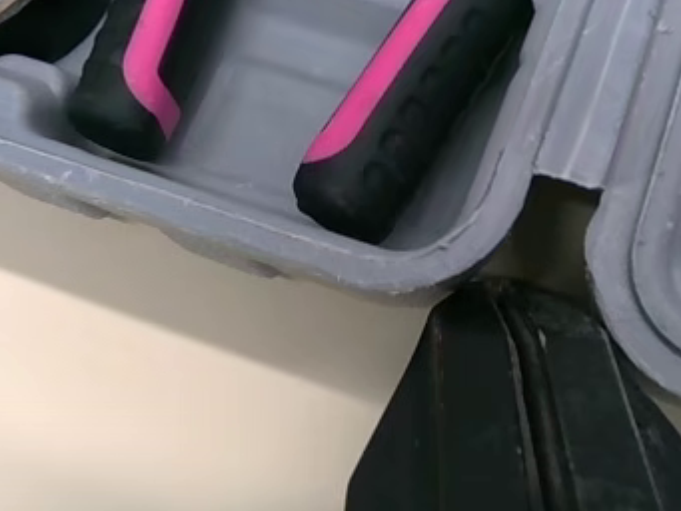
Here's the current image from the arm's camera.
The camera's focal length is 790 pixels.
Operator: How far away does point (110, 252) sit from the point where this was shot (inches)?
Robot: Approximately 4.4 inches.
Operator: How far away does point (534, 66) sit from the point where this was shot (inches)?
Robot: Approximately 3.4 inches.
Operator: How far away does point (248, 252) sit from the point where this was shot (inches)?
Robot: Approximately 3.4 inches.
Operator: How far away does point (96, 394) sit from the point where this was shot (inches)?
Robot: Approximately 4.2 inches.
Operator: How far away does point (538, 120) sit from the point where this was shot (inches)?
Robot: Approximately 3.3 inches.
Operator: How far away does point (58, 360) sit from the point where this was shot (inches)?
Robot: Approximately 4.2 inches.
